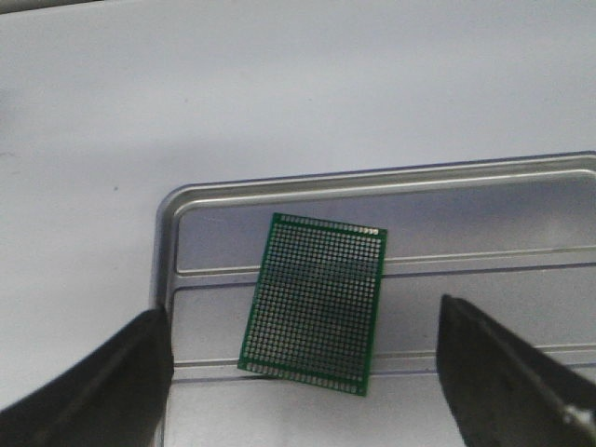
If the circuit board at pixel (317, 302) stays put, which way does the tray at pixel (187, 209) go to reach it, right or left? -> right
Would a 7.7 centimetres advance along the gripper axis move the fingertips beyond the level of the tray at pixel (187, 209)? -> No.
Up or down in the image: which way must the circuit board at pixel (317, 302) move to reach the tray at pixel (187, 209)? -> up
